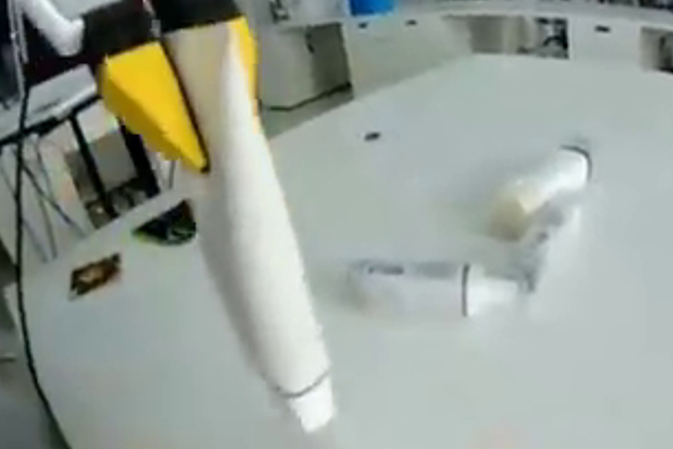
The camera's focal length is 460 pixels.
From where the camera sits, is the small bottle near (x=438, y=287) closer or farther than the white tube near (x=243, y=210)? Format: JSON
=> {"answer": "farther"}
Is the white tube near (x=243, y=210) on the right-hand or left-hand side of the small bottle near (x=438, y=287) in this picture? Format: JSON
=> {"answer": "left"}
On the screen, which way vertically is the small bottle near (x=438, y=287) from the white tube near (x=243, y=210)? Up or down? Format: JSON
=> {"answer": "down"}
